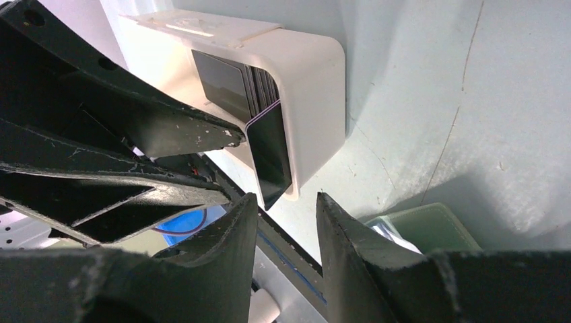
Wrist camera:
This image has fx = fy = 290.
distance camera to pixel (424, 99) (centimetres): 15
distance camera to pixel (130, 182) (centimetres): 13
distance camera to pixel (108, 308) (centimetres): 3
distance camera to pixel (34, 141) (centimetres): 11
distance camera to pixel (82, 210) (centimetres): 14
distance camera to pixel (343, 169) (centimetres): 24
